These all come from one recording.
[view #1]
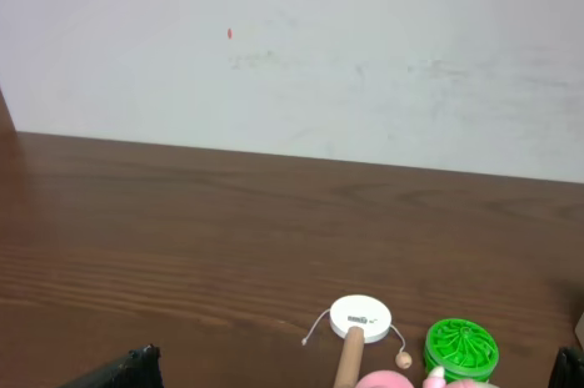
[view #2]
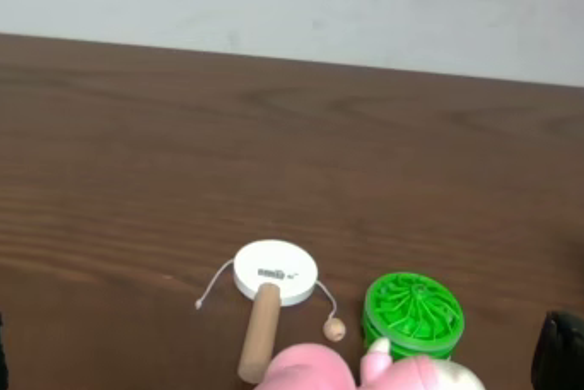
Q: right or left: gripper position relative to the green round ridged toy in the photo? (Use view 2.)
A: left
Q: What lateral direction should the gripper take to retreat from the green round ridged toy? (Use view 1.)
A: left
